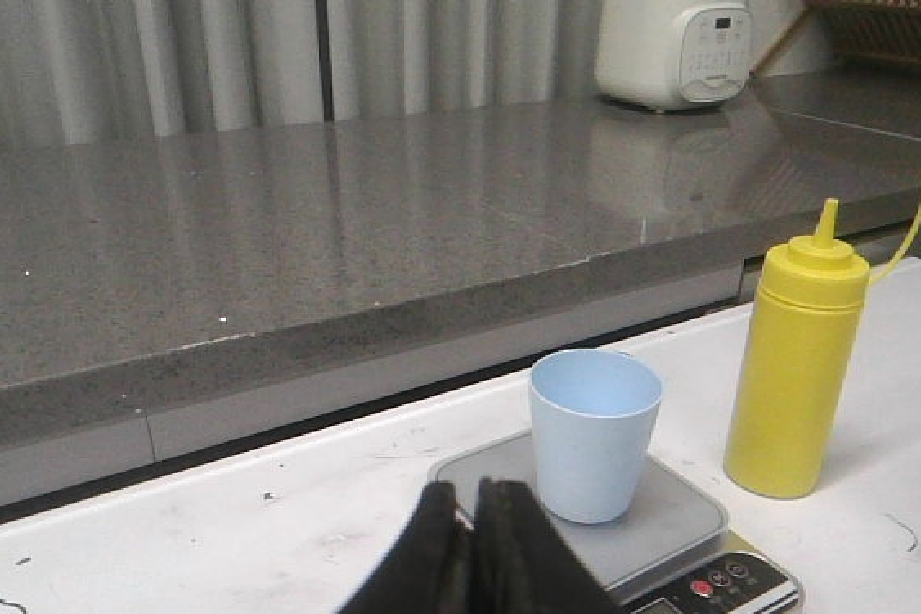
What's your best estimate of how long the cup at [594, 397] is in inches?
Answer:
I'd guess 4.0 inches.
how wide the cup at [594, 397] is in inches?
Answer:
Around 2.6 inches, I'd say.
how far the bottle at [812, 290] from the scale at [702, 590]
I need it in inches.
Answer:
It's about 7.6 inches.
